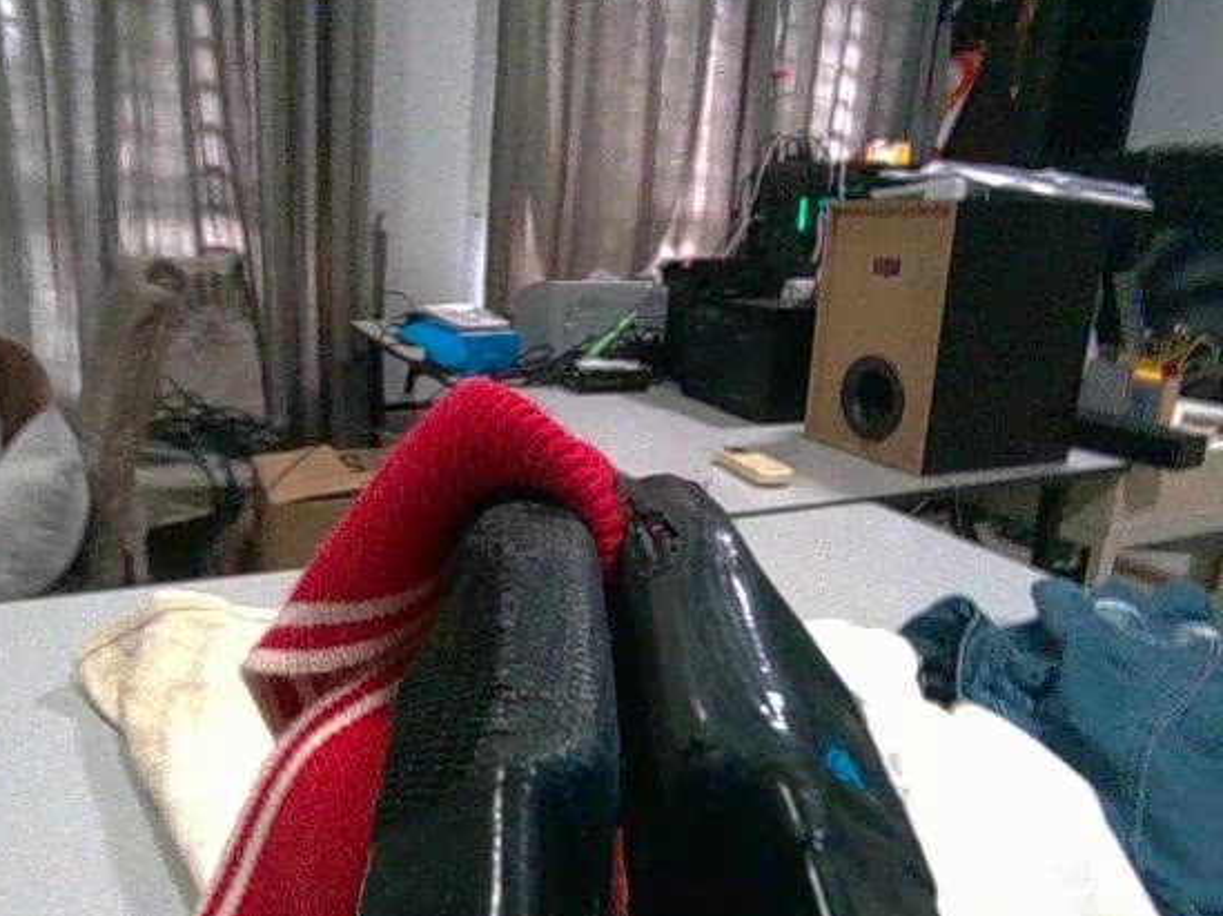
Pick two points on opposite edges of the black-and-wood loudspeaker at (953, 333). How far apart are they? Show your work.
Physical span ≈ 32.5 cm
Endpoints: (936, 474), (971, 200)
Span in pixels = √((971 - 936)² + (474 - 200)²) = 276 px
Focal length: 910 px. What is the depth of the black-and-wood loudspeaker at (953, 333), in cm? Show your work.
Depth = focal length · physical span / span in pixels = 910 · 32.5 / 276 = 107.2 cm
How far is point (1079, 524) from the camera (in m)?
1.23
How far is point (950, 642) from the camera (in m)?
0.61
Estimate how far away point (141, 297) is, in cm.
142.2
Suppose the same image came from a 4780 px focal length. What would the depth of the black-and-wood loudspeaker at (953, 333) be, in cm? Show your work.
Depth = focal length · physical span / span in pixels = 4780 · 32.5 / 276 = 562.9 cm
